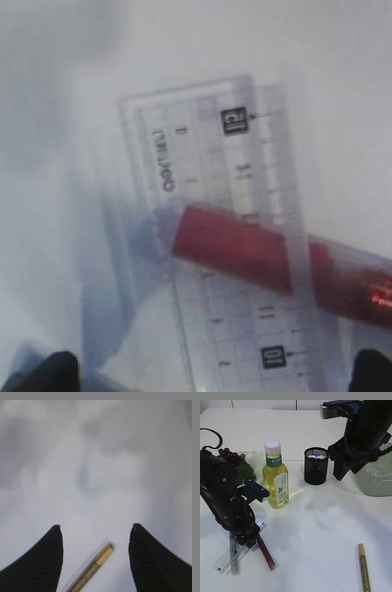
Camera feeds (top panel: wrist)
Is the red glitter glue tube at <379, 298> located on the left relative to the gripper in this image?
no

